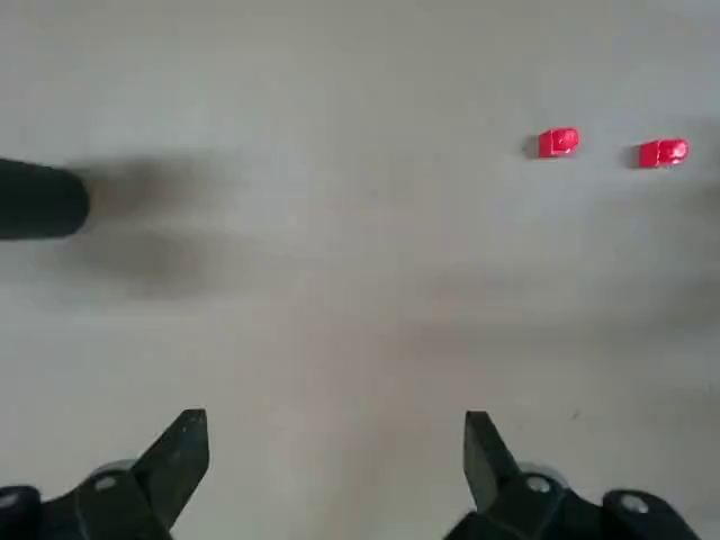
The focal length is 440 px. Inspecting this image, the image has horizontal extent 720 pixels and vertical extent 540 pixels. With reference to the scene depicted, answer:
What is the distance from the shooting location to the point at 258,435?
0.644 metres

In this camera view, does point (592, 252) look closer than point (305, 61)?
No

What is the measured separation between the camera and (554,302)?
0.624 metres

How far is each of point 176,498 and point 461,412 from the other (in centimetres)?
57.7

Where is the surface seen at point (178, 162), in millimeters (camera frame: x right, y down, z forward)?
(-251, -155, 594)

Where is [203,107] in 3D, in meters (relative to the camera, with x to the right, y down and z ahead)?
(-0.214, -0.228, 0.585)

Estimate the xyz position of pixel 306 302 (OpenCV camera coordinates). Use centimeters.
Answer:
(-7.8, 3.7, 62.0)

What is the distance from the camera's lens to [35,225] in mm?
507

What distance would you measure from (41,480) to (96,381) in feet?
0.591

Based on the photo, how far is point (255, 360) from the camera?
63.0 cm

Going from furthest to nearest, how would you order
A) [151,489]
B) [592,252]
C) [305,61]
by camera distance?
[592,252], [305,61], [151,489]

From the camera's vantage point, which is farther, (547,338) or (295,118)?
(547,338)

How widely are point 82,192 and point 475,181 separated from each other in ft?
1.745

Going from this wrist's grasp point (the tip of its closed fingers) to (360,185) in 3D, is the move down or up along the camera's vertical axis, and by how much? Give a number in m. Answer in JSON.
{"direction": "up", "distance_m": 0.176}

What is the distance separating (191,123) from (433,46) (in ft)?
1.117

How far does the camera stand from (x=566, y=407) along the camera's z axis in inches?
25.38

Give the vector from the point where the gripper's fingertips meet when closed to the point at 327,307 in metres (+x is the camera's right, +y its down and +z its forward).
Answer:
(-0.040, -0.006, 0.466)

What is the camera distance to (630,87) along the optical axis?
0.588 meters

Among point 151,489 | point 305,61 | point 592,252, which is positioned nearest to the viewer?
point 151,489

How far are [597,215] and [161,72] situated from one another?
0.629 m

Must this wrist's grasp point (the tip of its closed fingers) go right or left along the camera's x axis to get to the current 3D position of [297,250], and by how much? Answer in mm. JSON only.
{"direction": "left", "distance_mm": 82}

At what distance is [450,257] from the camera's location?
2.017 ft

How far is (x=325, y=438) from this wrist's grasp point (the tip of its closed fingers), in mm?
527

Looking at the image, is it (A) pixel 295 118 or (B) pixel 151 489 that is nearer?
(B) pixel 151 489

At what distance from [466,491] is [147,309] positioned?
54.2 centimetres

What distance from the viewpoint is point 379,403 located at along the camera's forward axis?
640 mm

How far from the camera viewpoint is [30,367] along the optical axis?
62.7 centimetres
